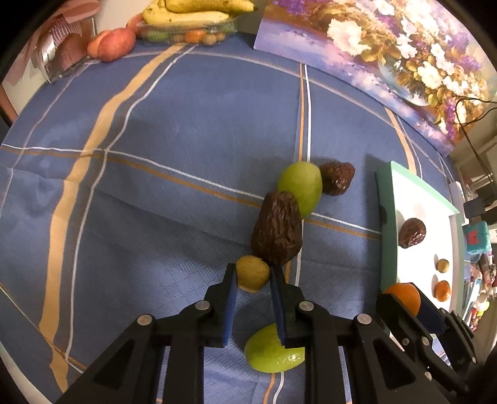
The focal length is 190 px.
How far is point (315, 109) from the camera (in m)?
0.212
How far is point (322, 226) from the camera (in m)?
0.171
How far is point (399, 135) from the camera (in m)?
0.252
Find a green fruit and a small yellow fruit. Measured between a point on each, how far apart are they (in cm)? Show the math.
Green fruit: at (266, 355), depth: about 10.4 cm
Small yellow fruit: at (252, 271), depth: about 11.9 cm
Difference in the image plane: about 5.9 cm
Depth difference = 11.9 - 10.4 = 1.5 cm
Straight-line distance = sqrt(difference in the image plane^2 + depth difference^2) = sqrt(5.9^2 + 1.5^2) = 6.1 cm
